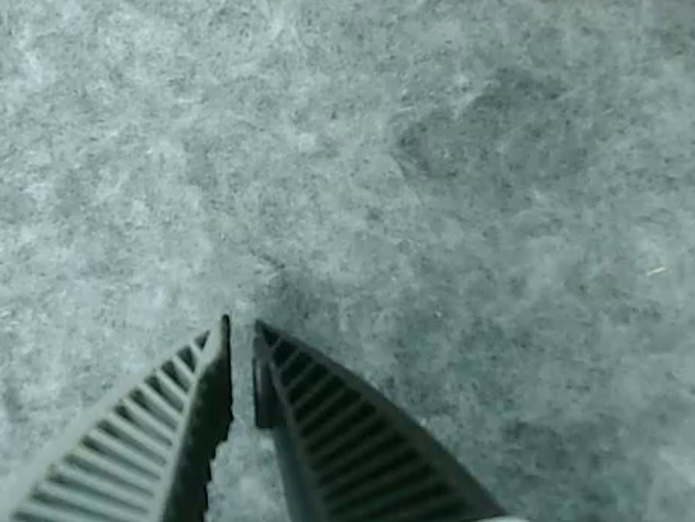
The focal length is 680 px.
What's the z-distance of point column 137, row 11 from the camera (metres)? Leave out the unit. 0.191
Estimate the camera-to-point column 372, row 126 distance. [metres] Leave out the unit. 0.183
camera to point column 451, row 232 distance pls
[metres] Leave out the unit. 0.177
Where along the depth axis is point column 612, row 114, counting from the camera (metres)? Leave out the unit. 0.183
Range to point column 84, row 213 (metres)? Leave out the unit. 0.179
